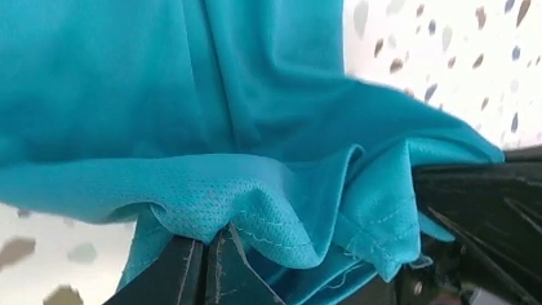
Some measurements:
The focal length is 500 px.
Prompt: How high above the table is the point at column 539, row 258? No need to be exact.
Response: 6 inches

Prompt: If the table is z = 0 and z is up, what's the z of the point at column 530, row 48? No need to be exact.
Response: 0 inches

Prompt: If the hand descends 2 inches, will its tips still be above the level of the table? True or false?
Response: true

